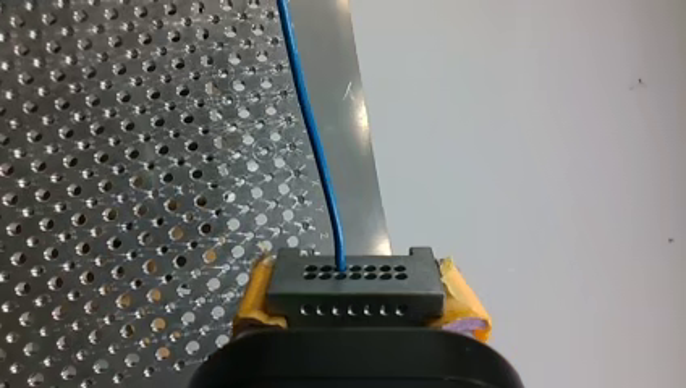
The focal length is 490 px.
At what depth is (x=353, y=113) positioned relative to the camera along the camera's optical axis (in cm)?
37.1

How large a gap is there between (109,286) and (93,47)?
0.166 metres

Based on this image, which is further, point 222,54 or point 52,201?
point 222,54

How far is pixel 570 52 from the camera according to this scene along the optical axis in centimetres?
99.5

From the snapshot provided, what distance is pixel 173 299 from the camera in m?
0.338

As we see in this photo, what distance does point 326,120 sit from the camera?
367 mm

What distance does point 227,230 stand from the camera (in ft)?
1.140

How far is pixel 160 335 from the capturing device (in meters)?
0.335

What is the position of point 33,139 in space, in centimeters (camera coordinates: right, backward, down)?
(-21.1, -33.0, -4.6)

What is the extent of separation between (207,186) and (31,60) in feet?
0.474

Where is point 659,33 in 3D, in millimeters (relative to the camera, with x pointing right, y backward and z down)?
(671, -1040, -373)

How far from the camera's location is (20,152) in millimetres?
329

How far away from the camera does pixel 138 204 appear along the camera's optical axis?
0.339 metres

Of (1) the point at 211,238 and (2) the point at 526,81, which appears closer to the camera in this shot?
(1) the point at 211,238

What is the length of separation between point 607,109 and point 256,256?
91.9 centimetres

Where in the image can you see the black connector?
(356, 286)

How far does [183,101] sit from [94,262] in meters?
0.127
